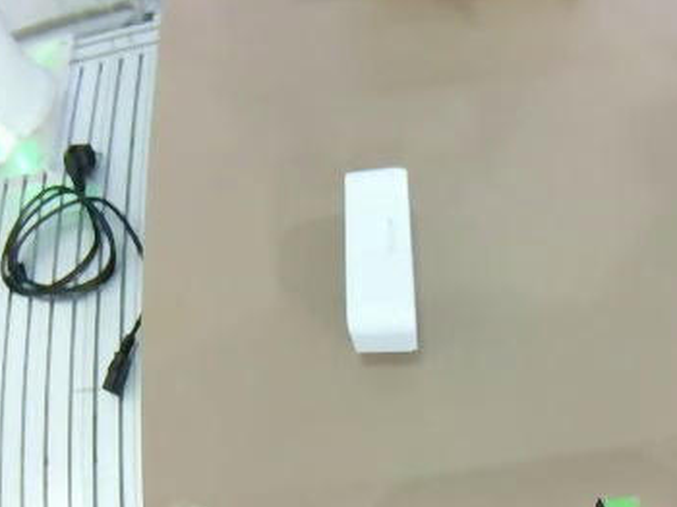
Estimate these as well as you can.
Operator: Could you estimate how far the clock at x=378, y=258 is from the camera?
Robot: 19.9 inches.
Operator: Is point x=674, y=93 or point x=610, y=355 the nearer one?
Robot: Point x=610, y=355.
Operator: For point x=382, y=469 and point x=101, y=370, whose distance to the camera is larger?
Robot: Point x=101, y=370.
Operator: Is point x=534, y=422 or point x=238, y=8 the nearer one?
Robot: Point x=534, y=422.
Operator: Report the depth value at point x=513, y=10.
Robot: 27.2 inches.
